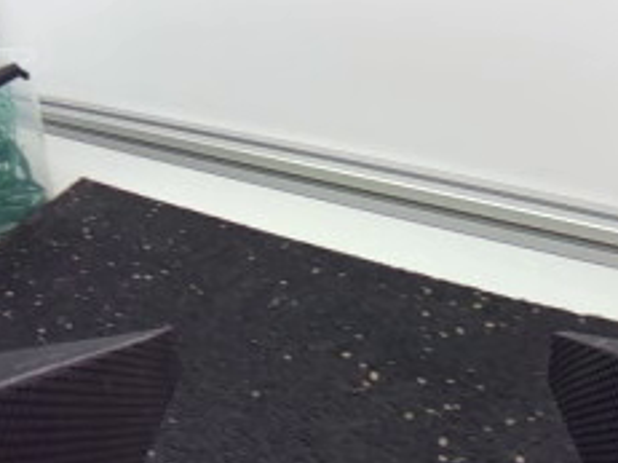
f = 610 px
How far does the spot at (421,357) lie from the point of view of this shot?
The camera is 42.2 cm from the spot at (421,357).
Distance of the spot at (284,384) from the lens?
I'd say 41.6 cm.
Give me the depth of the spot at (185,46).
66.9 cm, roughly.
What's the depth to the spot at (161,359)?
Looks like 10.1 cm.
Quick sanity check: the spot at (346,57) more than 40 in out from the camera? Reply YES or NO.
NO
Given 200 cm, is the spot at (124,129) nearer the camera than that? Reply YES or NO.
YES
